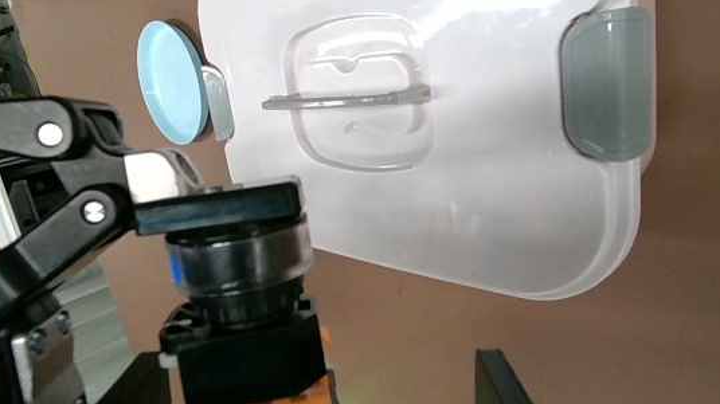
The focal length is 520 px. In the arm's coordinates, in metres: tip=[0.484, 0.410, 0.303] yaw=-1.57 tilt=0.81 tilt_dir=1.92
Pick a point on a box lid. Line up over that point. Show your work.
Box lid: pixel (460, 75)
Spot straight below the gripper: (322, 360)
Error right in the image: about -0.052 m (measured parallel to the ground, though from here the point appears right of the landing spot)
Error up in the image: about 0.062 m
Image right, in the arm's axes = (cos(yaw), sin(yaw)) = (cos(-1.57), sin(-1.57)) = (0.001, -1.000)
Image up, in the arm's axes = (-sin(yaw), cos(yaw)) = (1.000, 0.001)
Move = error right * image right + error up * image up = -0.052 * (0.001, -1.000) + 0.062 * (1.000, 0.001) = (0.062, 0.052) m
Goal = tip + move = (0.484, 0.410) + (0.062, 0.052) = (0.546, 0.462) m
Distance to move = sqrt(0.062^2 + 0.052^2) = 0.081 m
Already lined up (within 0.02 m)? 0.081 >= 0.02, so no
